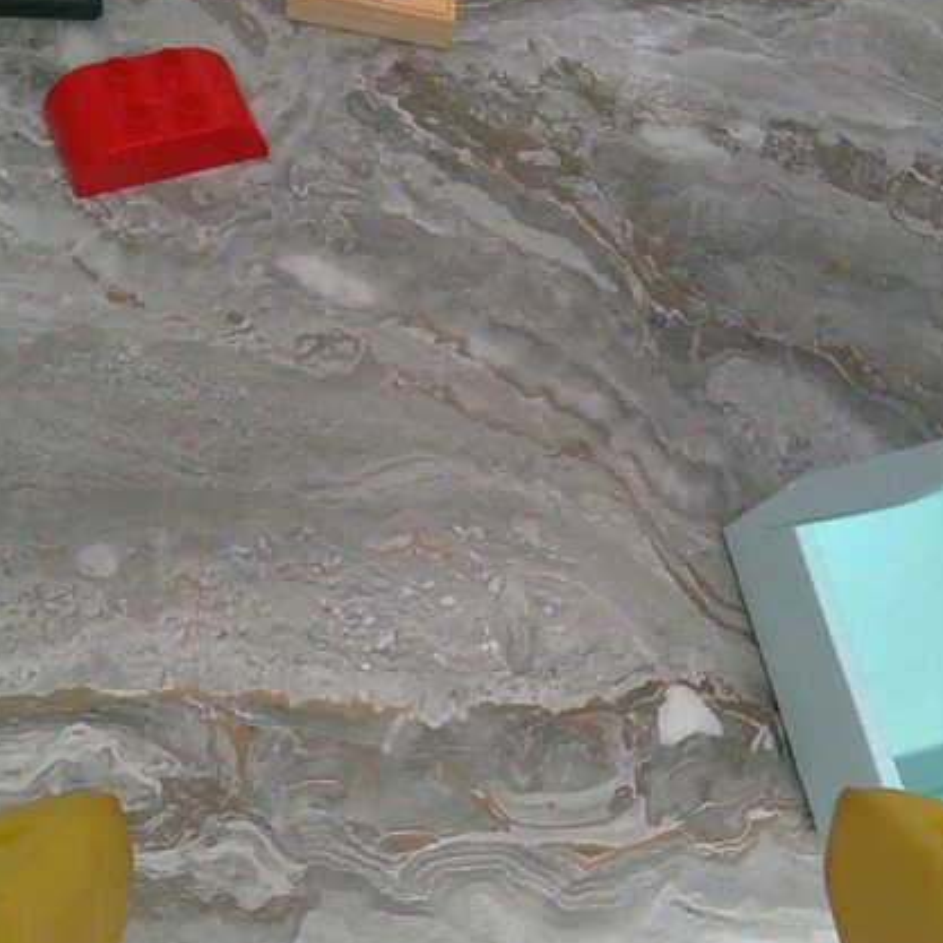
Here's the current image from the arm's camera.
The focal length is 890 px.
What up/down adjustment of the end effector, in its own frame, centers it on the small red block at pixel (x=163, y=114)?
It's 6.5 cm up in the gripper's frame.

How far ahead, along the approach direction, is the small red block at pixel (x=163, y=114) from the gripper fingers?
About 22.8 cm.

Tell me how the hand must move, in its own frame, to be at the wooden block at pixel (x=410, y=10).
You'd move 2.4 cm left, 9.7 cm up and 29.1 cm forward.

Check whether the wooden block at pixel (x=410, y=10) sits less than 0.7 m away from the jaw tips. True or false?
true

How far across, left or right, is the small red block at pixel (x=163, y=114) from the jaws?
Around 9.6 cm left.

